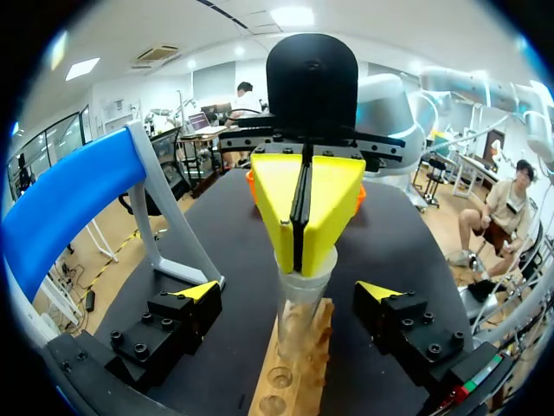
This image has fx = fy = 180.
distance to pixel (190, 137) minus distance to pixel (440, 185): -1.17 m
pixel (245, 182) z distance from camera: 0.61 m
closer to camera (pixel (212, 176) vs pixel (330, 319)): Pixel (330, 319)
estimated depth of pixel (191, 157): 2.19 m
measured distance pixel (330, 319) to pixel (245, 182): 0.50 m
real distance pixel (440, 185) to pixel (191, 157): 4.54 m
